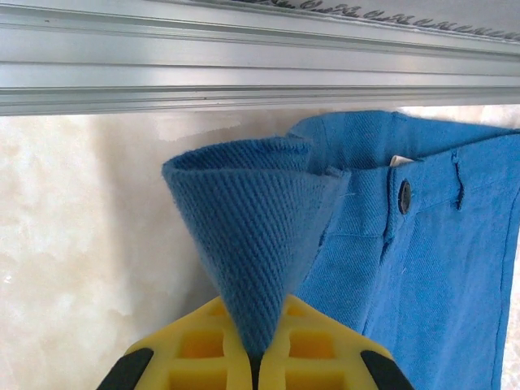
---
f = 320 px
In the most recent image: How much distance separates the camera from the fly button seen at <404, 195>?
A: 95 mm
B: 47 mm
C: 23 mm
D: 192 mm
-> D
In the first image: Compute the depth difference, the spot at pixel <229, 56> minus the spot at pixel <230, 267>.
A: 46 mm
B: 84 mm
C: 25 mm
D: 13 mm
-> B
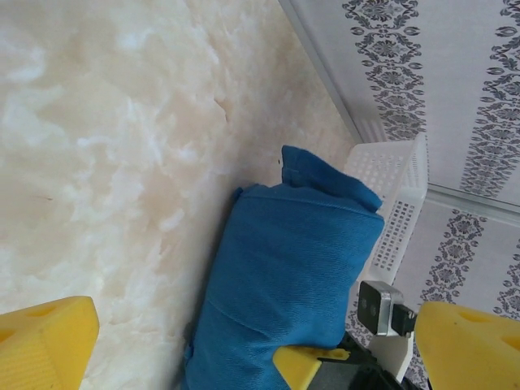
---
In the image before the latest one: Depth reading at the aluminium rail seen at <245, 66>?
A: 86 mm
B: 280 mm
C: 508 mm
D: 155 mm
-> D
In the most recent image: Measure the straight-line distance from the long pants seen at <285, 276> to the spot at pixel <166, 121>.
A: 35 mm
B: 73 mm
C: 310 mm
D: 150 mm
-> D
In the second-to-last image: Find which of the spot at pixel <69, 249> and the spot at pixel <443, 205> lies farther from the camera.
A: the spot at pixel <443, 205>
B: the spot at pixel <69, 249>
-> A
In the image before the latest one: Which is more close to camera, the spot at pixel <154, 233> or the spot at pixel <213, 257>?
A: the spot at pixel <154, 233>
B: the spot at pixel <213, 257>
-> B
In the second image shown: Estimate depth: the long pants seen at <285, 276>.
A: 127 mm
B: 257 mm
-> B
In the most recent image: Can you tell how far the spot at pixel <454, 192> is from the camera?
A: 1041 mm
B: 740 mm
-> B
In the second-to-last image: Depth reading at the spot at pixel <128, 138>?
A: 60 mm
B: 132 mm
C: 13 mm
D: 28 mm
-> B
